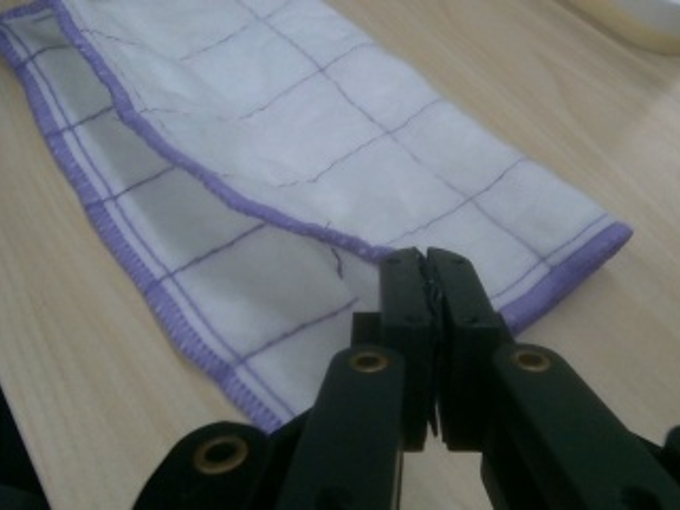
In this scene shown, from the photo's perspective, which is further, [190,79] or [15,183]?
[190,79]

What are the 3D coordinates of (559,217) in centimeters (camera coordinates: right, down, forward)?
(8.7, -1.5, 17.7)

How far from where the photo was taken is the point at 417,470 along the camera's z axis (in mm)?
137

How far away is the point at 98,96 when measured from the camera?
8.50 inches

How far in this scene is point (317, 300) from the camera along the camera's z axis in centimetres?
16.5

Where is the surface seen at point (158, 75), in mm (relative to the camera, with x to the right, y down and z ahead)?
(-81, -81, 215)

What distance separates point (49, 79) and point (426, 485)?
234 millimetres

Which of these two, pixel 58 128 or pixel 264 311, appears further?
pixel 58 128

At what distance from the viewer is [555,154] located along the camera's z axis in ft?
0.630

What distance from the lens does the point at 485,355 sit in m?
0.073

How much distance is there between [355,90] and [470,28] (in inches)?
2.90

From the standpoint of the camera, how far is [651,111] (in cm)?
20.2

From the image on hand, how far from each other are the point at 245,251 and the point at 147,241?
0.037 m

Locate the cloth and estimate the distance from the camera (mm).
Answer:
(279,160), 195 mm

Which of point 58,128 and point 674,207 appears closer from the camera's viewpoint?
point 674,207

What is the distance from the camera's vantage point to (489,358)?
0.233 ft

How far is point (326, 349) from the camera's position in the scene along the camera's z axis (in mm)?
156
